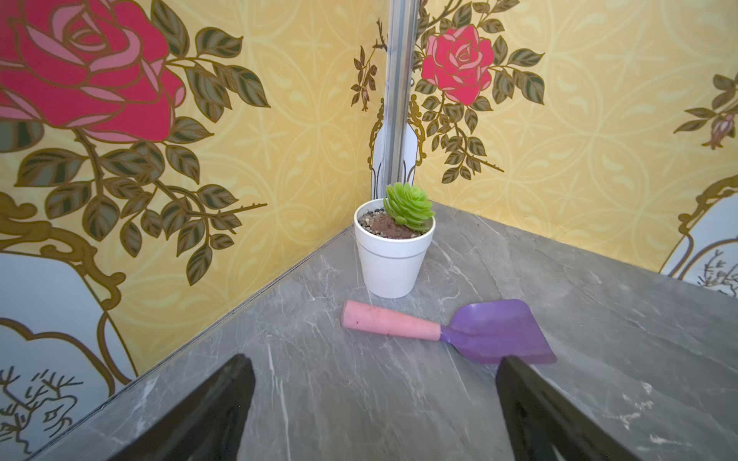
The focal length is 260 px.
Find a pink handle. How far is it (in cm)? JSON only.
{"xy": [365, 317], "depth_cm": 25.2}
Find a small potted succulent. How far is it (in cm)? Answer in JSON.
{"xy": [396, 223], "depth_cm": 28.7}
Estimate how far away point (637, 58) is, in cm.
33.2
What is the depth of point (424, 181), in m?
0.567
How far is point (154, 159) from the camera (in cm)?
22.7
